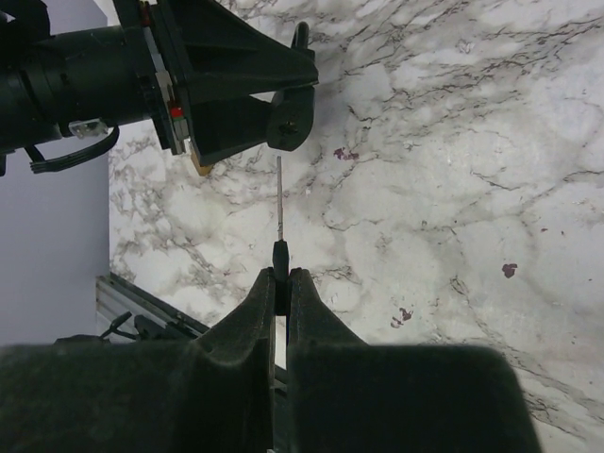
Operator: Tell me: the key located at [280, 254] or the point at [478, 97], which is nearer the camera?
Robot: The key located at [280, 254] is closest.
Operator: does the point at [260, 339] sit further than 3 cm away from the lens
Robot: Yes
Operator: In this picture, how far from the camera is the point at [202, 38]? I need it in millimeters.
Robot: 210 mm or so.
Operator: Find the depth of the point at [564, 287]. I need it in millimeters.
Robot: Somewhere near 202 mm.
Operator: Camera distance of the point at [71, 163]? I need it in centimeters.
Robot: It's roughly 22.0 cm from the lens.
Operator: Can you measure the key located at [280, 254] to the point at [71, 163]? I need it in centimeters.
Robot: It comes to 16.1 cm.
